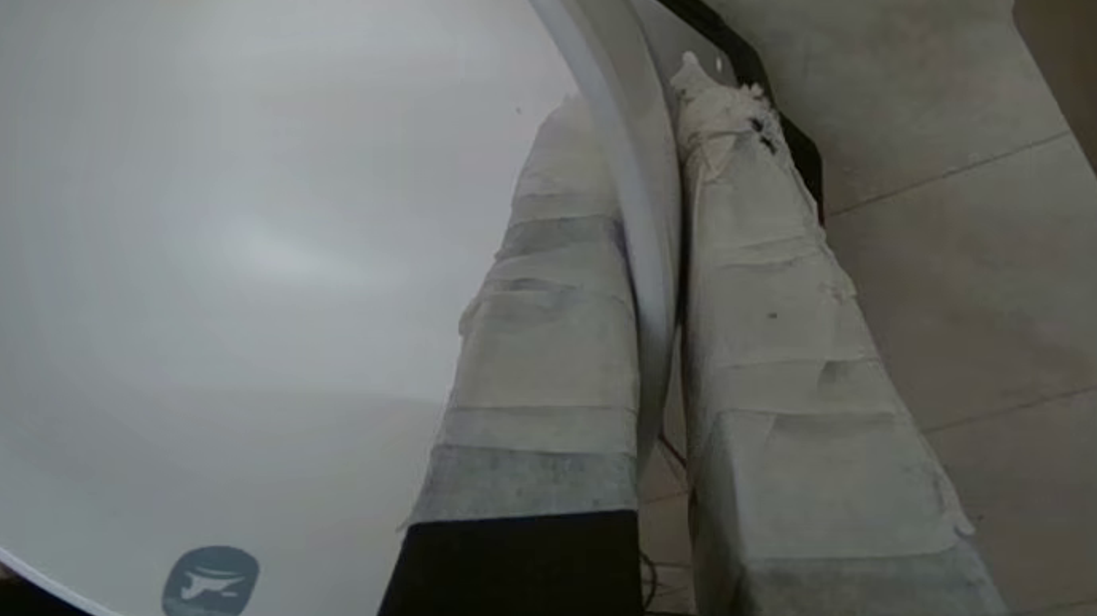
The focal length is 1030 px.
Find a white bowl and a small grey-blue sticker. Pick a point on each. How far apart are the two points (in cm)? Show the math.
White bowl: at (153, 8), depth ≈ 16.2 cm
Small grey-blue sticker: at (210, 584), depth ≈ 15.7 cm
Offset across the image ≈ 9.0 cm
Depth offset = 16.2 - 15.7 = 0.5 cm
Distance = √(offset across the image² + depth offset²) = √(9.0² + 0.5²) = 9.0 cm
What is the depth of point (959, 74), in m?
1.150
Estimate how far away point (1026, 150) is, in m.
1.168
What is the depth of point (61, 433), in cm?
16.3
